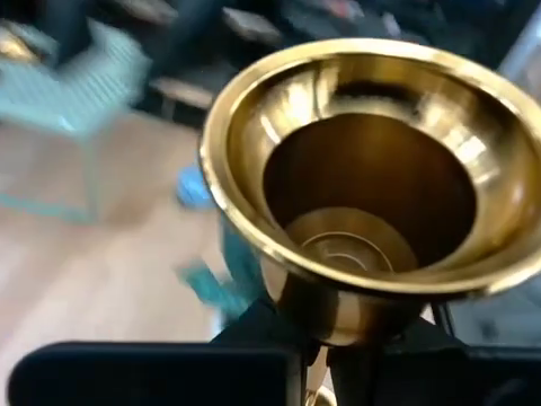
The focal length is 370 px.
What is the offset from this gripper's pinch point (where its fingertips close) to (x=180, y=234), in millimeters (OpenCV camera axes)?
(-139, 24, 410)

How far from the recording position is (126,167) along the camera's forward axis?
602 millimetres

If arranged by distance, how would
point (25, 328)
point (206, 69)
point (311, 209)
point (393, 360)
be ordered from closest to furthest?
point (393, 360)
point (311, 209)
point (206, 69)
point (25, 328)

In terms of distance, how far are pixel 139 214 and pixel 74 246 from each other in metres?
0.097

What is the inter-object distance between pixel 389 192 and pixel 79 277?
42.3cm

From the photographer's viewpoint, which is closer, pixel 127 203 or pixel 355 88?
pixel 355 88

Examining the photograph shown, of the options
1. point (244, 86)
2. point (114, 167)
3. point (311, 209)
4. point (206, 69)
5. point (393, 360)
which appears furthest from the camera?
point (114, 167)

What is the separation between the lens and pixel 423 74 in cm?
8.0

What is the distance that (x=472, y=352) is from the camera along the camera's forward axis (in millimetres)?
34

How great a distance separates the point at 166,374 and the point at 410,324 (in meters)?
0.044

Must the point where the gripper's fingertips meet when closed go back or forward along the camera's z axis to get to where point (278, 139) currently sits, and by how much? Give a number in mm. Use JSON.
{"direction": "back", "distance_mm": 27}

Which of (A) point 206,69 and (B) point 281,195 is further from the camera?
(A) point 206,69

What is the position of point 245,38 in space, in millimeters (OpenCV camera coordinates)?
(-17, -112, 250)

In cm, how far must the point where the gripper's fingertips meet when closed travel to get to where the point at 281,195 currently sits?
3.2

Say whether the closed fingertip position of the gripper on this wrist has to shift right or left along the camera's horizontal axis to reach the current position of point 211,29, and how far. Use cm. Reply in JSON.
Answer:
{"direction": "left", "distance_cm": 5.1}

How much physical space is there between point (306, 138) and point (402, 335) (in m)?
0.047

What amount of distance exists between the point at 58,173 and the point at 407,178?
0.577m

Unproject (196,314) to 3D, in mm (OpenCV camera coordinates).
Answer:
(-86, 130, 425)

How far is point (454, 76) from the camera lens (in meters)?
0.078

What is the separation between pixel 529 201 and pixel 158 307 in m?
0.413

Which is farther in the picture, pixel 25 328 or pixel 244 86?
pixel 25 328

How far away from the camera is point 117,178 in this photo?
0.573 metres

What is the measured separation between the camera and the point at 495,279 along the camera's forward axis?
0.159 feet

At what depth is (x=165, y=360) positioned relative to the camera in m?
0.035

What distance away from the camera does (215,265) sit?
1.613 feet

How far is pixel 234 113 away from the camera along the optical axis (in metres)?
0.069

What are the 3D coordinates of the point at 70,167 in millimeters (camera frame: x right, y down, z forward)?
(-308, -55, 565)
